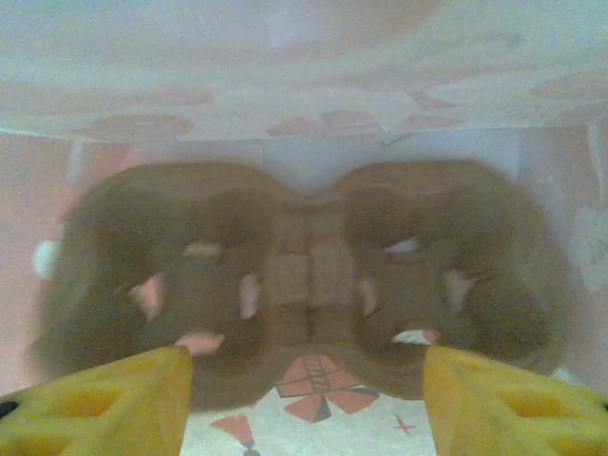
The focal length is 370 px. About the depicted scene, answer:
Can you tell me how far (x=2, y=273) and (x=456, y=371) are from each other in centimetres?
25.8

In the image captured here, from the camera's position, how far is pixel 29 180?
0.215 metres

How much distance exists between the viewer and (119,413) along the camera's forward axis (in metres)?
0.061

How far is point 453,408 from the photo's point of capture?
77 millimetres

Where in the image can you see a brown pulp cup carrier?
(309, 285)

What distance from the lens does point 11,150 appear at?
0.214 metres

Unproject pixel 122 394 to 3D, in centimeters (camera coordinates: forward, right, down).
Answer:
(6.8, -3.4, 3.1)

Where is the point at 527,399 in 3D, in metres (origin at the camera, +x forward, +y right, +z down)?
(0.071, 0.043, 0.034)

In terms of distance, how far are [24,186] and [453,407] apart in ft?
0.816

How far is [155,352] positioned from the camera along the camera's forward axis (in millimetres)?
84

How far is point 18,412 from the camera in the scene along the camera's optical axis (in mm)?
61

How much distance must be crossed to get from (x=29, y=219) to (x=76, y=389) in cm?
19.3

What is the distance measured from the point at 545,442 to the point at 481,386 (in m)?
0.015

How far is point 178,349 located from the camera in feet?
0.285

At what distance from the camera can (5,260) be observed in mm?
220
